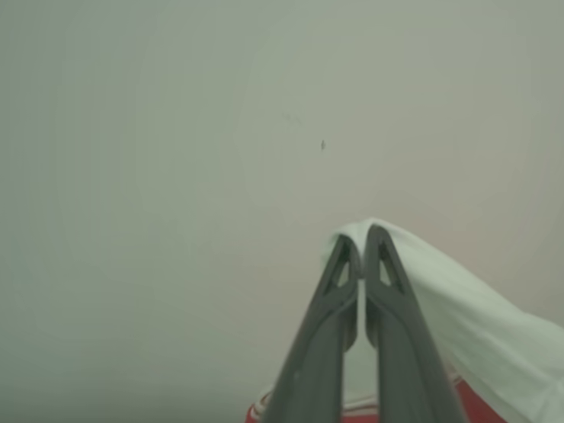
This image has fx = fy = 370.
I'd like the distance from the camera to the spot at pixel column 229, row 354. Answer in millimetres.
431 mm
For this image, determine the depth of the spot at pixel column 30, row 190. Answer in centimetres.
36.1 cm
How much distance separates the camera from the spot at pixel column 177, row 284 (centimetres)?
40.0 cm
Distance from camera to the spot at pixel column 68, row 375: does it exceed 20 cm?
Yes
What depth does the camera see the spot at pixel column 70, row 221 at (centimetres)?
37.2 cm
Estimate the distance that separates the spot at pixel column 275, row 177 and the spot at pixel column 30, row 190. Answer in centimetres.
21.0 cm
